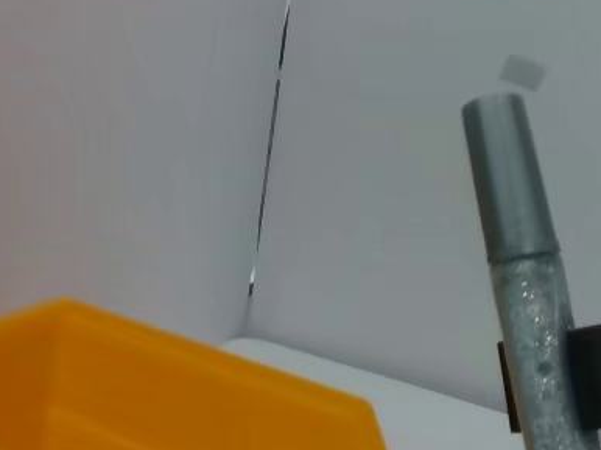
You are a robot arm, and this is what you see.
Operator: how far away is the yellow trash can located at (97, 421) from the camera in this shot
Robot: 498 millimeters
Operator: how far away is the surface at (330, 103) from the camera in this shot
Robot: 769 millimeters
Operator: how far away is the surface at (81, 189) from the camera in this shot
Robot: 584 millimeters
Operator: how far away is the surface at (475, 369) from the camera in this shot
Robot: 758 millimeters
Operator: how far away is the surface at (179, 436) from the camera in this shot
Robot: 475 millimeters
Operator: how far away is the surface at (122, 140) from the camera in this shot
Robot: 612 millimeters
